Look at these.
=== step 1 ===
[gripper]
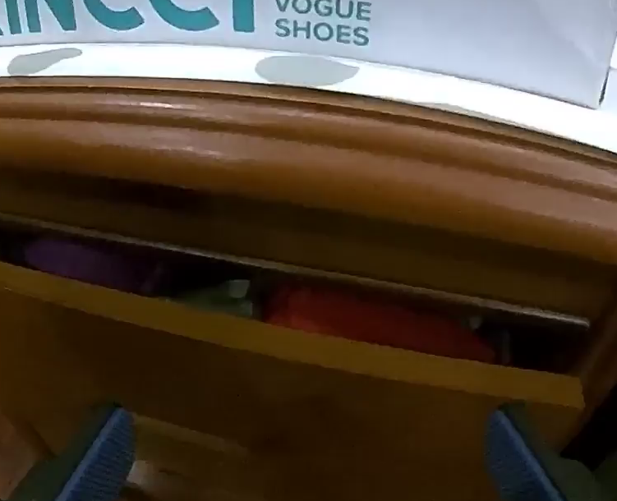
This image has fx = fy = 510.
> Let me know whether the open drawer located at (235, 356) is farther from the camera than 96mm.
Yes.
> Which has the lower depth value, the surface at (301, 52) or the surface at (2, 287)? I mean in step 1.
The surface at (301, 52).
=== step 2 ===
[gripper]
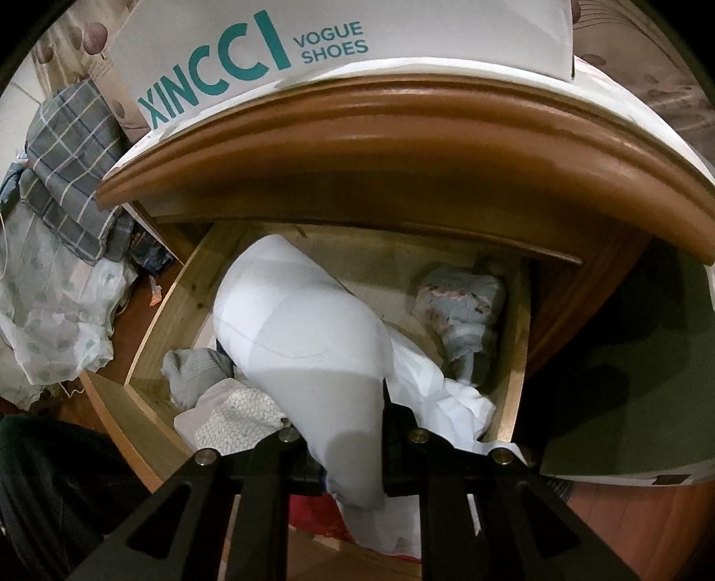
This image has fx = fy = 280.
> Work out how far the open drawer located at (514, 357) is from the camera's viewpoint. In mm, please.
162mm.
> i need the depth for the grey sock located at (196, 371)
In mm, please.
251mm.
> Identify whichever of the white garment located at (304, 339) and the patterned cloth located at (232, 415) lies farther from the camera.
The patterned cloth.
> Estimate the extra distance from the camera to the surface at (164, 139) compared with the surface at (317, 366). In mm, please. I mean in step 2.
28mm.
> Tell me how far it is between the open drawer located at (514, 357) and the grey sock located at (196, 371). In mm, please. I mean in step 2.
289mm.
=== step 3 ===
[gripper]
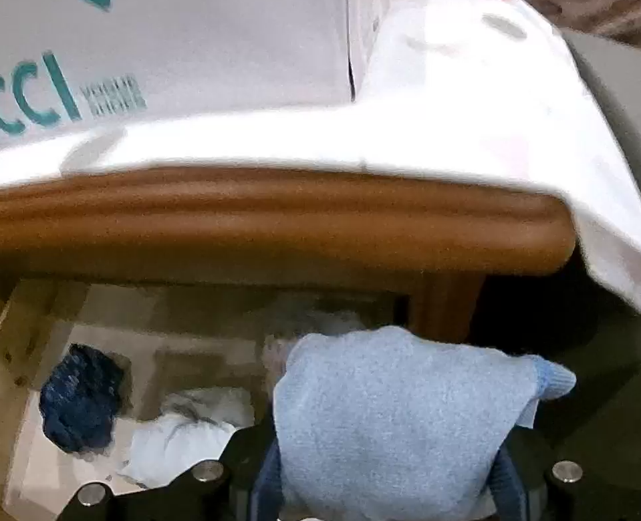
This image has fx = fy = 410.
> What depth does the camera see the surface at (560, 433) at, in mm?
247mm.
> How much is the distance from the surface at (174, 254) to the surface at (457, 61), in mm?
140mm.
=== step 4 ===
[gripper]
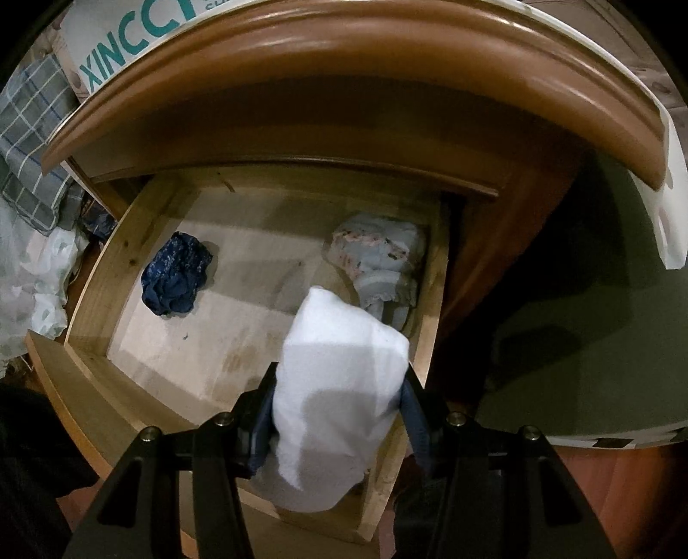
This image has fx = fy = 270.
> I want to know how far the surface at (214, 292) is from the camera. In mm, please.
257mm.
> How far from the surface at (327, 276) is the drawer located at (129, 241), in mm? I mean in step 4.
263mm.
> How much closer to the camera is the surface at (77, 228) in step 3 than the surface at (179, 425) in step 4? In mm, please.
48mm.
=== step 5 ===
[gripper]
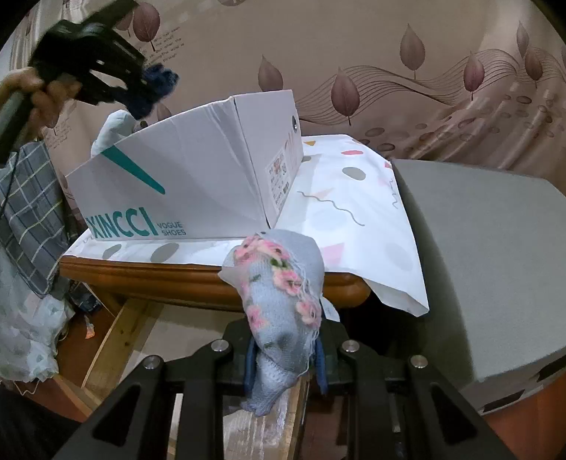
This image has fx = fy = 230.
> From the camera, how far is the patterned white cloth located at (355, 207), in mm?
208mm.
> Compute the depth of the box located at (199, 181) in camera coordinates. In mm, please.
168mm.
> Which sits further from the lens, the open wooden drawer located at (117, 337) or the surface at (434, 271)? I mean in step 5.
The open wooden drawer located at (117, 337).
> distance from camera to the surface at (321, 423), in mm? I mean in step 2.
77mm.
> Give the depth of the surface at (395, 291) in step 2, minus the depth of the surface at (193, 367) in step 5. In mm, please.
226mm.
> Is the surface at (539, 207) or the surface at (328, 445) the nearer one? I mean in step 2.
The surface at (328, 445).
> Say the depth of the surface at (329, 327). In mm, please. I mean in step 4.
100mm.
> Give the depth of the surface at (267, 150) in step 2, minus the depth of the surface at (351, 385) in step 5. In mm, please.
24mm.
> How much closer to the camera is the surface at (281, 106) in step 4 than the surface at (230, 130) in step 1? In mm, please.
53mm.
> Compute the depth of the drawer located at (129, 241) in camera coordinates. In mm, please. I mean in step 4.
255mm.
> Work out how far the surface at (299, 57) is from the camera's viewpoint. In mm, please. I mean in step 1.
158mm.
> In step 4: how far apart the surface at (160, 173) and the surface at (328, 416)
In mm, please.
365mm.
